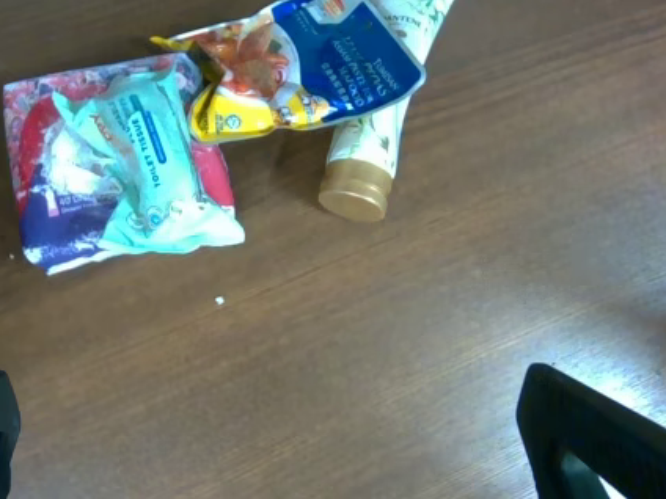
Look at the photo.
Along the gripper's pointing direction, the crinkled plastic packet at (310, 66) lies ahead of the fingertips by 30.4 centimetres.
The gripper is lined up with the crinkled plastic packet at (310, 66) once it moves 2.8 centimetres to the right and 0.9 centimetres up.
